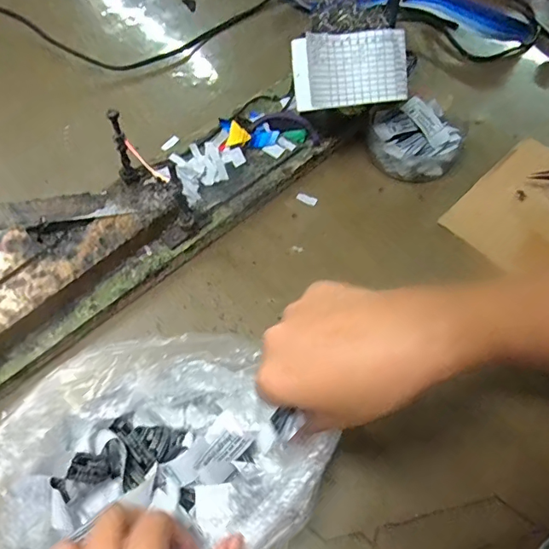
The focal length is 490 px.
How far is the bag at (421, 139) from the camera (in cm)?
50.1
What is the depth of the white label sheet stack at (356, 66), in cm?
43.8
